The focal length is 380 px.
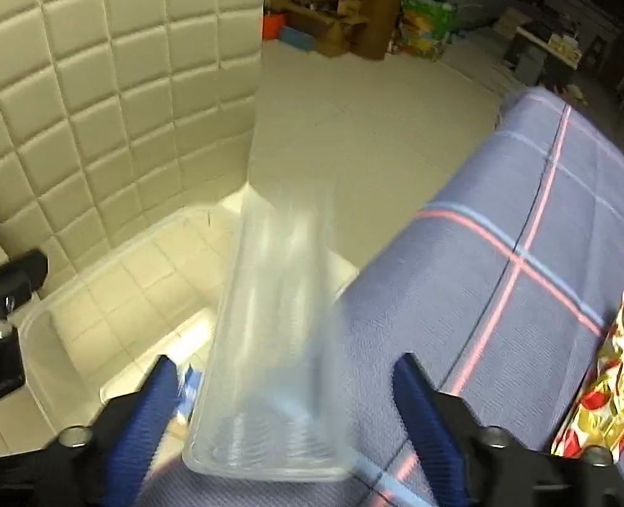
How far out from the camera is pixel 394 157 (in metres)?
1.535

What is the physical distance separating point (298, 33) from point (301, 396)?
2240 millimetres

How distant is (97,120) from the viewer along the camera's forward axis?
340 millimetres

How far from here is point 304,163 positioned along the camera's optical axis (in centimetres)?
140.6

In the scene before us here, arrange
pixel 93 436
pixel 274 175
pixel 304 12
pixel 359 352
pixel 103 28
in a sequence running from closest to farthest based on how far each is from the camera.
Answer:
pixel 93 436, pixel 359 352, pixel 103 28, pixel 274 175, pixel 304 12

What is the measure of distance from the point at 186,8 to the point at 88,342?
1.393 feet

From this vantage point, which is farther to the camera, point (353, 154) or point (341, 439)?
point (353, 154)

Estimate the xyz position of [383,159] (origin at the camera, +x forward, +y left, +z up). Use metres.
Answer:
(1.512, -0.294, 0.384)

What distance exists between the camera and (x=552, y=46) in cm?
228.2

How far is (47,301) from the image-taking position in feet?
0.953

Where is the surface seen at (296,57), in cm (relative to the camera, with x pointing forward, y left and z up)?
(193.5, 6.9, 109.6)

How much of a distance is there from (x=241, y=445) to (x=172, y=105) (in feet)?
1.290

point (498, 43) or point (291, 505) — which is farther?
point (498, 43)

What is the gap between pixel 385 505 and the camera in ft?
0.424

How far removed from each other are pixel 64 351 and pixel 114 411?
427 mm

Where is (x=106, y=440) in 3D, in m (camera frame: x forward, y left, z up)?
(0.068, 0.045, -0.041)

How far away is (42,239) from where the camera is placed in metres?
0.362

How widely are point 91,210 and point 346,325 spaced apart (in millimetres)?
374

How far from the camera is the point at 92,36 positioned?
27.7cm

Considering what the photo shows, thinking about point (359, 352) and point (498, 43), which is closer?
point (359, 352)

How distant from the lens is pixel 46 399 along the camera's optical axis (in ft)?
0.790

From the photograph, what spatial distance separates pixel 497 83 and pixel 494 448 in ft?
9.773

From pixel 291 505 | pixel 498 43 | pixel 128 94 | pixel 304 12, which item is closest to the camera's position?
pixel 291 505
